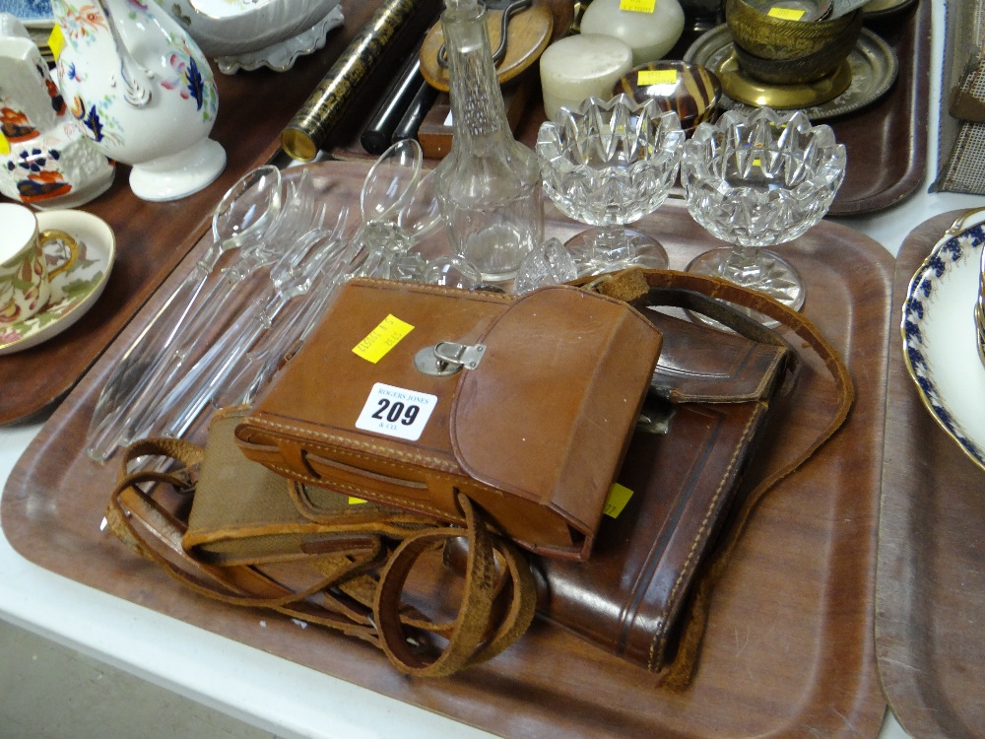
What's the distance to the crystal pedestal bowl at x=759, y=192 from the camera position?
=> The camera is 542 mm from the crystal pedestal bowl at x=759, y=192.
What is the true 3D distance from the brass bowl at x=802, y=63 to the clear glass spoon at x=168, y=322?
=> Just about 446 mm.
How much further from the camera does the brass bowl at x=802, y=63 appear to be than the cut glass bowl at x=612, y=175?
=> 95 mm.
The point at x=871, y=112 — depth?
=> About 681 mm from the camera.
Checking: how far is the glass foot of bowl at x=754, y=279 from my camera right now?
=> Estimated at 579 mm.
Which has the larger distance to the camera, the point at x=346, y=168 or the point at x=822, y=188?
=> The point at x=346, y=168, by depth.
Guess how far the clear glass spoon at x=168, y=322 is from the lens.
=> Roughly 633 mm from the viewpoint.
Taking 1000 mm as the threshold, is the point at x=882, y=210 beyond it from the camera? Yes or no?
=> no
